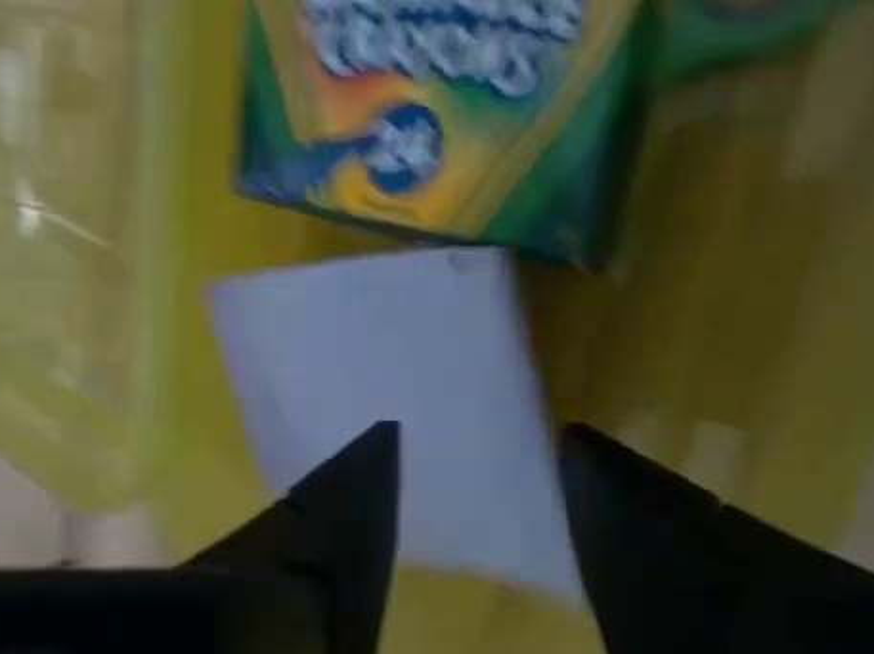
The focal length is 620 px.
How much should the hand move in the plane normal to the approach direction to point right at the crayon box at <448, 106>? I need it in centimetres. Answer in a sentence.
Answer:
The in-plane displacement from the gripper axis to the crayon box at <448, 106> amounts to 0.8 centimeters to the left and 5.8 centimeters up.
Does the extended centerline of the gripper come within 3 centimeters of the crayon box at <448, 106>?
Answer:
no
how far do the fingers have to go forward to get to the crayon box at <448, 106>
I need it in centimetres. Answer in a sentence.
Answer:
Along the tool axis, the crayon box at <448, 106> sits beyond the tool tip by 1.5 centimeters.
